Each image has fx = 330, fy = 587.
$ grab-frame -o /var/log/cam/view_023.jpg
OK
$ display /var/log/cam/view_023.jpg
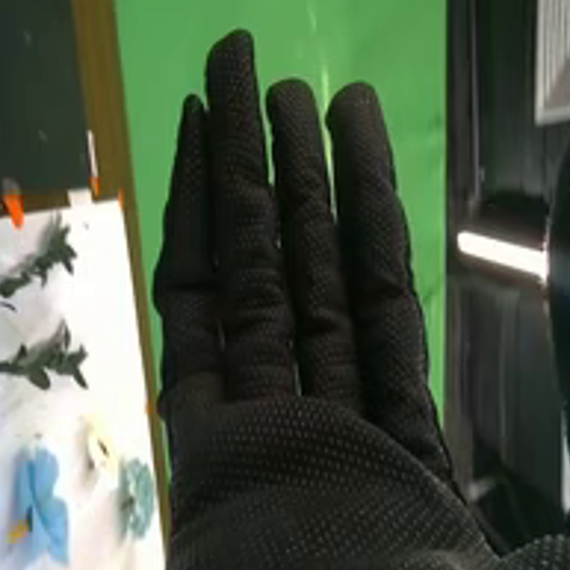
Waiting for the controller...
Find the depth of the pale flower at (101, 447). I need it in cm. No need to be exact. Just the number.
32
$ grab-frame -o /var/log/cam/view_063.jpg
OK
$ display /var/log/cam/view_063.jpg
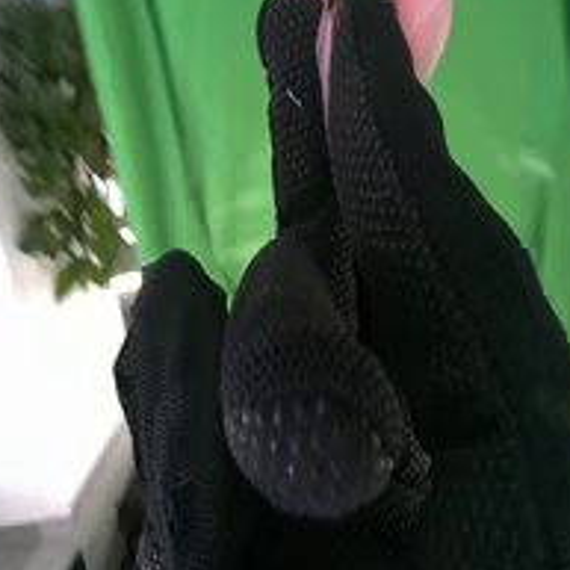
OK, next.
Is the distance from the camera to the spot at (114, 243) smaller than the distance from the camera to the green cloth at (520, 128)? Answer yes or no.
No
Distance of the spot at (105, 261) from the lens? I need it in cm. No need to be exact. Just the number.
272
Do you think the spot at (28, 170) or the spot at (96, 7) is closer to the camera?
spot at (96, 7)
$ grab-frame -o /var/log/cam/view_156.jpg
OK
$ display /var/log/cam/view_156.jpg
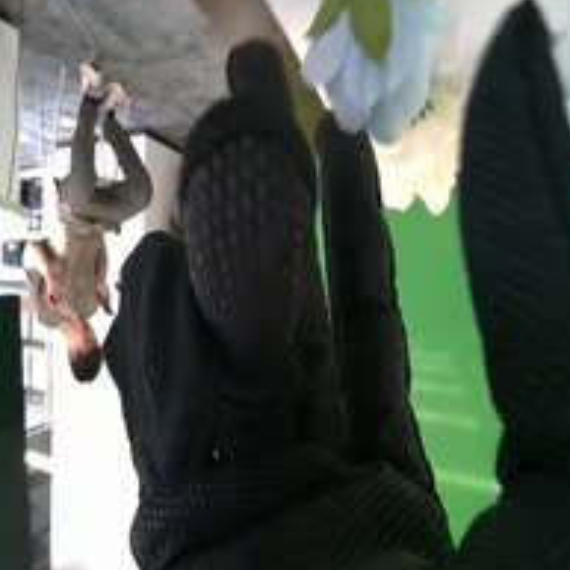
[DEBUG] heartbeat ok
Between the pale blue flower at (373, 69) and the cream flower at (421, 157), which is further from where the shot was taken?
cream flower
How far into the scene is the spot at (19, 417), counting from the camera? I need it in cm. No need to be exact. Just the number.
68
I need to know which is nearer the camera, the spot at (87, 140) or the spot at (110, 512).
spot at (87, 140)
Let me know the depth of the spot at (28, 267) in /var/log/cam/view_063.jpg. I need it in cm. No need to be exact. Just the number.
248
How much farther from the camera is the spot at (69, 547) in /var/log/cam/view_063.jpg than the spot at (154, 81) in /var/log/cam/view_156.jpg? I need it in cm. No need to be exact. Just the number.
53
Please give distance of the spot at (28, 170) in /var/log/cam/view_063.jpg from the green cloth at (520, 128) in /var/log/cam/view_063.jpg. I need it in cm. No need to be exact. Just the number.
298
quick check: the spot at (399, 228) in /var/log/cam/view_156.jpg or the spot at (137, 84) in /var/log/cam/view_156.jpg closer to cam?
spot at (399, 228) in /var/log/cam/view_156.jpg
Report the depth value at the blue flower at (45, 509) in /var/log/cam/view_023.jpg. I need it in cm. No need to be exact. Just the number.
23
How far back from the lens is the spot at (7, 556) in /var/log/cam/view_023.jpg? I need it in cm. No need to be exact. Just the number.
19
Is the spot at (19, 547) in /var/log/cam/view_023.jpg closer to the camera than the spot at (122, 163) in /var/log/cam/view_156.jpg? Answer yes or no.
Yes
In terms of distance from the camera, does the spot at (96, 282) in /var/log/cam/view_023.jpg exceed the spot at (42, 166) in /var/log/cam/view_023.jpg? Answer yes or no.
Yes
